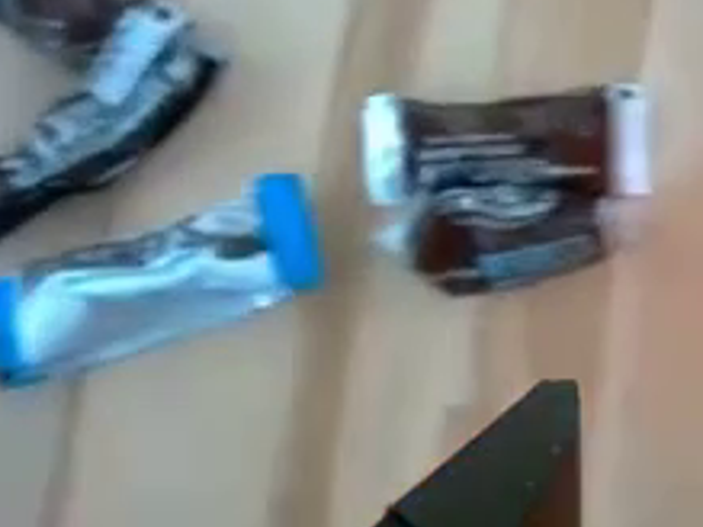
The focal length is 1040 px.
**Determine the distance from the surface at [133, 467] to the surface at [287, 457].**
1.6 in

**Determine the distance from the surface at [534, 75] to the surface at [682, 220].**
2.4 in

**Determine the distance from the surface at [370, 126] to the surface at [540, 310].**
2.8 in

